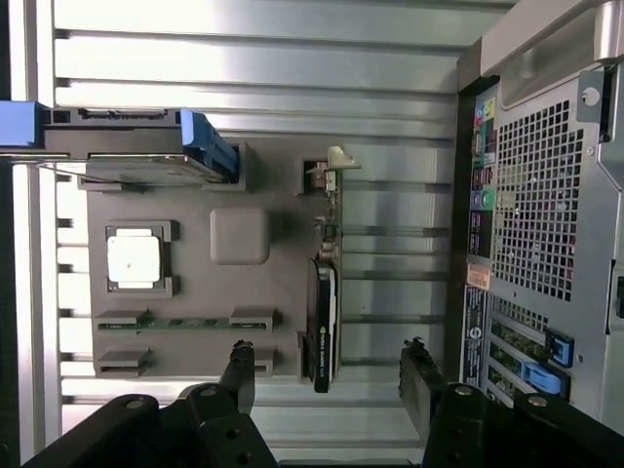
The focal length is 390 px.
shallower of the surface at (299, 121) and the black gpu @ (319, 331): black gpu @ (319, 331)
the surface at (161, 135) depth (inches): 7.0
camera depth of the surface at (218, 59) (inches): 12.9
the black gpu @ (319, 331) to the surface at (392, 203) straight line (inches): 5.5
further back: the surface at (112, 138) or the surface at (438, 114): surface at (438, 114)
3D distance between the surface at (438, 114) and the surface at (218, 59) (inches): 7.7
